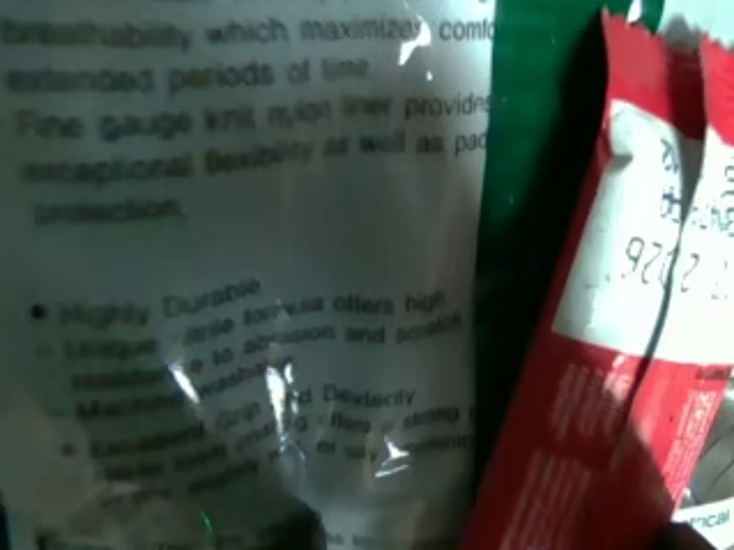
**Question:** Please report the distance between the lens and point (479, 242).
a) 0.9cm
b) 3.7cm
c) 7.6cm
d) 1.8cm
**Answer:** c

**Question:** Could you estimate how far point (258, 65) is from the camera?
a) 4.4cm
b) 1.8cm
c) 2.8cm
d) 6.7cm
**Answer:** d

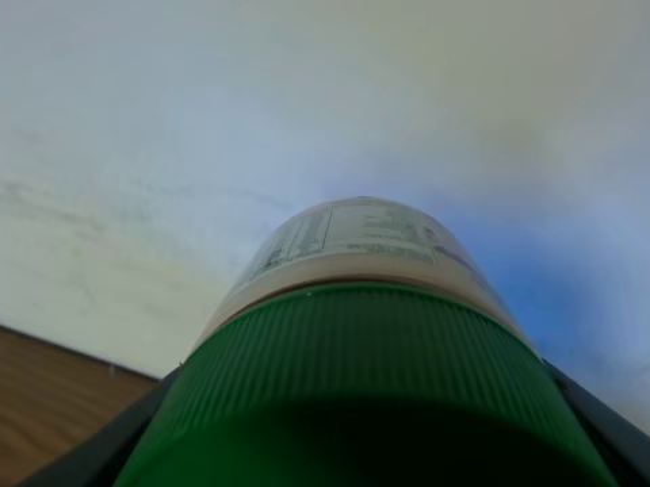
**Question:** Please report the distance between the lens and point (530, 85).
a) 17.0cm
b) 10.5cm
**Answer:** b

**Question:** Could you estimate how far point (27, 186) is from the camera?
a) 20.3cm
b) 34.0cm
c) 56.8cm
**Answer:** a

